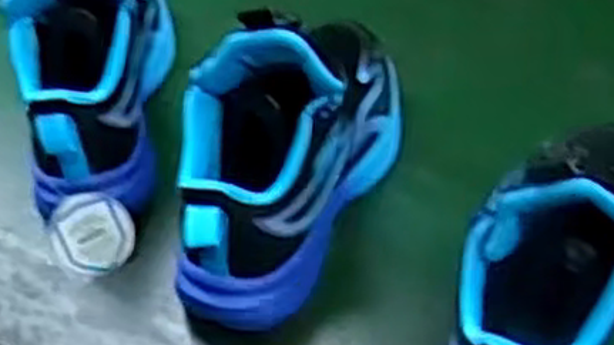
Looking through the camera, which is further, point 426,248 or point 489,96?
point 489,96

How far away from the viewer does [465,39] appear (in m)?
0.78

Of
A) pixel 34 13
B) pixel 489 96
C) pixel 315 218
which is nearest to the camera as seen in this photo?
pixel 315 218

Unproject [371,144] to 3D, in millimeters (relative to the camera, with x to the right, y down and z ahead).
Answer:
(39, -17, 642)

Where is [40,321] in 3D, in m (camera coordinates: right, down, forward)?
(-0.155, 0.087, 0.608)

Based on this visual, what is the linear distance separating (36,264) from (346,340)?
0.645 ft

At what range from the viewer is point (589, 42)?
76.2cm

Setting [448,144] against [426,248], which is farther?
[448,144]

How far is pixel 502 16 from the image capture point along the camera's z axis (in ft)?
2.59

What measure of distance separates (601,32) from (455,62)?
0.11 metres

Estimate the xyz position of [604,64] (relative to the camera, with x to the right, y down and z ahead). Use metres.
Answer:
(0.209, -0.076, 0.743)

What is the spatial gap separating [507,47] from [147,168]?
0.28 metres

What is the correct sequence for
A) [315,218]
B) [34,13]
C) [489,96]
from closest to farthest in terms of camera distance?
[315,218], [34,13], [489,96]

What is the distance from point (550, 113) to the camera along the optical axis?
0.72 m

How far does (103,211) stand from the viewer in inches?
24.38

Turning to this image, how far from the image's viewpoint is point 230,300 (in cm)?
56.0

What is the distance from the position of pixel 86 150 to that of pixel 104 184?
0.03 metres

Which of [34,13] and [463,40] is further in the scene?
[463,40]

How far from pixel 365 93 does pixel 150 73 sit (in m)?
0.16

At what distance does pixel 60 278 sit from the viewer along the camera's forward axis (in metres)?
0.63

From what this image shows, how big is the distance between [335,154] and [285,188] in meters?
0.05

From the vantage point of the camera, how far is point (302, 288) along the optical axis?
0.58 metres

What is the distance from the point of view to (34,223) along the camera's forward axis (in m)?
0.66
